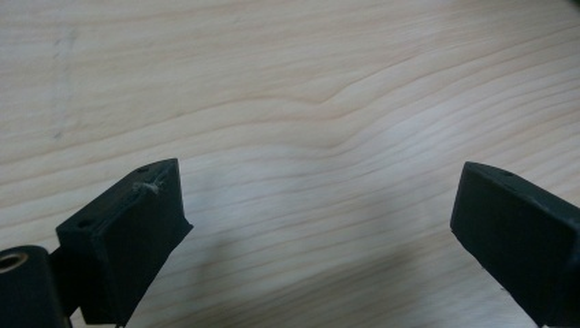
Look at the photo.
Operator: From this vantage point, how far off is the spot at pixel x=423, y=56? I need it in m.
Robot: It's about 0.158 m away.
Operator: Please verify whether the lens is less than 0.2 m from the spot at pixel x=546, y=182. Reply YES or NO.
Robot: YES
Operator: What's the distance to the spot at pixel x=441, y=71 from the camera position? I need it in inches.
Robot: Around 6.0 in.
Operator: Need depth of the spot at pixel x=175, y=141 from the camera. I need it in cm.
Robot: Somewhere near 13.5 cm.
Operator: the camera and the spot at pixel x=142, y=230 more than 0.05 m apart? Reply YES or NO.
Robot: YES
